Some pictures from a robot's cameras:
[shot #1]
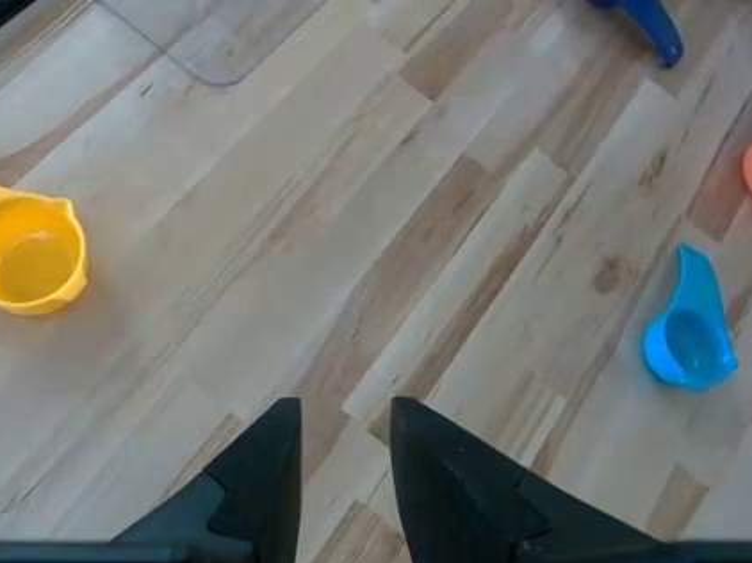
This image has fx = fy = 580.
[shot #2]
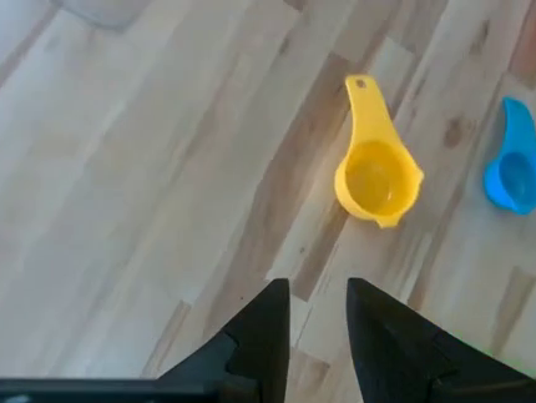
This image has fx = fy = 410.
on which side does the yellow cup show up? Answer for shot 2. right
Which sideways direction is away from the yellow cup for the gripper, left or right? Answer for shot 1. right
